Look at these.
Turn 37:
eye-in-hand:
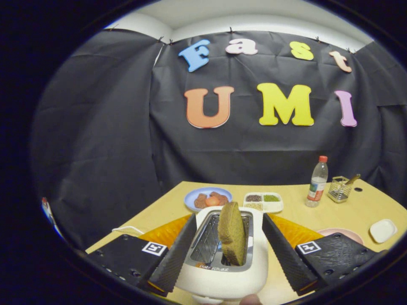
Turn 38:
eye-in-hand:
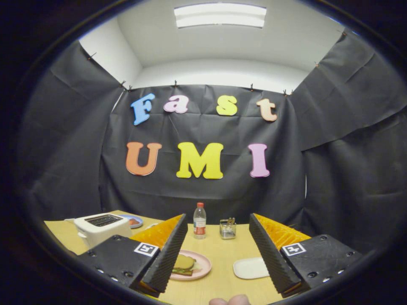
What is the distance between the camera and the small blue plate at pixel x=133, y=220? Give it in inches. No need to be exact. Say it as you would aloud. twenty-seven inches
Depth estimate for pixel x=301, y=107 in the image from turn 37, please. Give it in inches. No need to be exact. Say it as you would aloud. twenty-six inches
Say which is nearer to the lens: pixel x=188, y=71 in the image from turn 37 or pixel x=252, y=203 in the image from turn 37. pixel x=252, y=203 in the image from turn 37
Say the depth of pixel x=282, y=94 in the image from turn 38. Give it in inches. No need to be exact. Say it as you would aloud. forty-six inches
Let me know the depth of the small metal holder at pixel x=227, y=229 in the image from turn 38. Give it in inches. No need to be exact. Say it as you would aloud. twenty-three inches
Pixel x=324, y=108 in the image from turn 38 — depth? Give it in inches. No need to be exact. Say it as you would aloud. twenty-six inches
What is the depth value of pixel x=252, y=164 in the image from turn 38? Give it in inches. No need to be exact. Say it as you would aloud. forty inches
